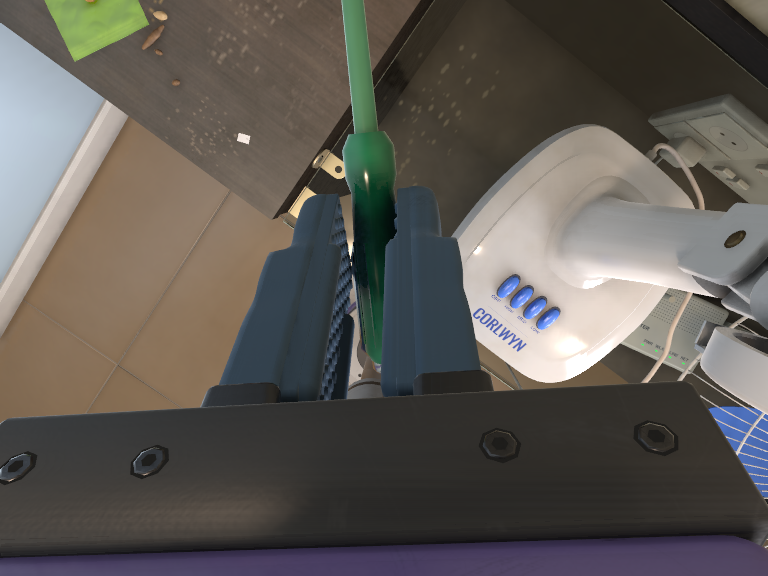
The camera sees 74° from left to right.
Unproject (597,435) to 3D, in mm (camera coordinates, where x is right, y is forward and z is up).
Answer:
(25, 60, -17)

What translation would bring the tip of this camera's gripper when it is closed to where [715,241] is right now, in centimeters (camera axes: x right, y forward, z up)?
(19.6, 14.6, 1.1)

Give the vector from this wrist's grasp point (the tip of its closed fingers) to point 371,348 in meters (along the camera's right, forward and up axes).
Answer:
(-0.001, 0.003, -0.035)

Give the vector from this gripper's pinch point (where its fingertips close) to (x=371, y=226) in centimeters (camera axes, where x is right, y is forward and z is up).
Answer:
(0.0, -0.9, 0.1)

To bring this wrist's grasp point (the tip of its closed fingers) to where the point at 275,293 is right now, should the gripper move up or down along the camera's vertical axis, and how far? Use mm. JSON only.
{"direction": "down", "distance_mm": 18}

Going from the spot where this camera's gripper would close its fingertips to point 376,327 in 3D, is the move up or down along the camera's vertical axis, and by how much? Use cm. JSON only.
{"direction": "down", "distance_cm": 2.8}

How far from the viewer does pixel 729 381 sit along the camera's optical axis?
0.626ft

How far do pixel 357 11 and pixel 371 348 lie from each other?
0.304 feet

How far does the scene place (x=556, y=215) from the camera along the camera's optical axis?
0.503 meters

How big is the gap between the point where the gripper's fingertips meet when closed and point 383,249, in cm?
1.0

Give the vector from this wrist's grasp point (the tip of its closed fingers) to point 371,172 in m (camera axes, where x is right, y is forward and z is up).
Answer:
(0.000, -0.014, 0.015)

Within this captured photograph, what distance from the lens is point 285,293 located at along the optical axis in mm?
107

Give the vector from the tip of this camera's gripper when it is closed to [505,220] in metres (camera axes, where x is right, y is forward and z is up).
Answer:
(0.123, 0.354, 0.050)

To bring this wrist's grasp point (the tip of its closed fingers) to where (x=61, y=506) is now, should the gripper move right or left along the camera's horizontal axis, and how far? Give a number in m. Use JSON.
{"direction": "left", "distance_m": 0.035}

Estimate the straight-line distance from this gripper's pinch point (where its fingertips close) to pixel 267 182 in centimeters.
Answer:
39.8

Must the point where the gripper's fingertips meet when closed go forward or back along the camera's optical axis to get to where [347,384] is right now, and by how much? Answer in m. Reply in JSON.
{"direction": "back", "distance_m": 0.034}

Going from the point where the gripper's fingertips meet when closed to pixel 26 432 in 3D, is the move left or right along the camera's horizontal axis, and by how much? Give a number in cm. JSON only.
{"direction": "left", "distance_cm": 4.6}

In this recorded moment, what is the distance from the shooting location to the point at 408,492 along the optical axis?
0.187 ft
